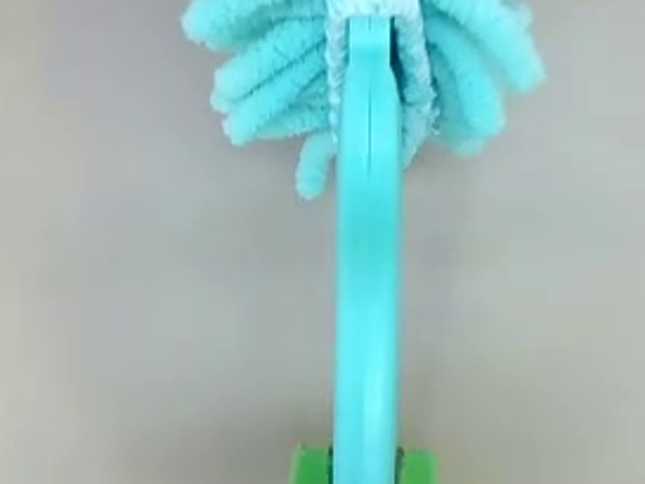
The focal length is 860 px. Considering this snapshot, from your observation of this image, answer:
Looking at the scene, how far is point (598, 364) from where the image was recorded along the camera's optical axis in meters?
0.26

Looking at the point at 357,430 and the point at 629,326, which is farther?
the point at 629,326

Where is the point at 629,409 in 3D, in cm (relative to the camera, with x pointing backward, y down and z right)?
(-25.6, 5.3, 9.8)

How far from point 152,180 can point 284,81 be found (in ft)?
0.44

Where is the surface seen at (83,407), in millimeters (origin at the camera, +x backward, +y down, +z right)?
(-263, 53, -76)

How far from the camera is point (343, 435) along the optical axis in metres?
0.12

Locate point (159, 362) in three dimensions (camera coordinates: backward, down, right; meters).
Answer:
(-0.262, 0.038, -0.051)

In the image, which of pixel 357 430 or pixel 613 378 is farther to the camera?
pixel 613 378

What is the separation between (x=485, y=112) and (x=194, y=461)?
168 mm

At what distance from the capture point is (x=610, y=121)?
0.839 feet

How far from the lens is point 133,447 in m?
0.26

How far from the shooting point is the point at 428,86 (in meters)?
0.13

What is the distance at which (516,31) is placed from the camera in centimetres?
12.9

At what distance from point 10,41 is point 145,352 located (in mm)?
111

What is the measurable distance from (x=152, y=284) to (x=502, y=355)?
110 millimetres

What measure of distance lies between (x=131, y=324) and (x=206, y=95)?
0.247 ft

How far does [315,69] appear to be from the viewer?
0.13m

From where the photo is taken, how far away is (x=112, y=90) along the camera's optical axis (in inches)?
10.30

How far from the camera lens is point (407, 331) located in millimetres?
259
